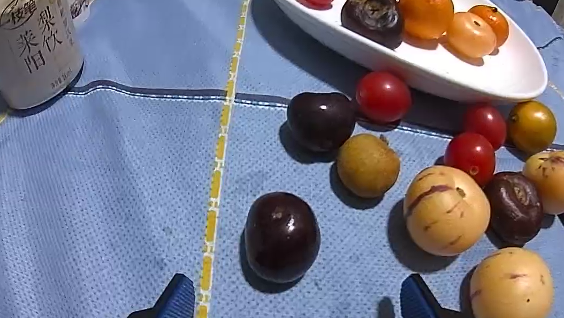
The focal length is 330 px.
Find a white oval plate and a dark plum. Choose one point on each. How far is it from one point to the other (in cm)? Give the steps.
White oval plate: pixel (505, 78), depth ≈ 22.6 cm
Dark plum: pixel (282, 237), depth ≈ 11.0 cm
Gap in the image plane ≈ 21.5 cm
Depth gap = 22.6 − 11.0 = 11.6 cm
Total distance = √(gap in the image plane² + depth gap²) = √(21.5² + 11.6²) = 24.4 cm
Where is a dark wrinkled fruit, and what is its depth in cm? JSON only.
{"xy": [373, 15], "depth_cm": 18.7}
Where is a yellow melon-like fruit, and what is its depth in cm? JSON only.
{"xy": [512, 291], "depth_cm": 10.7}
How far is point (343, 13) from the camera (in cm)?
19.6
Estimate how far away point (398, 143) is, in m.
0.174
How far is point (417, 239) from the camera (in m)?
0.128
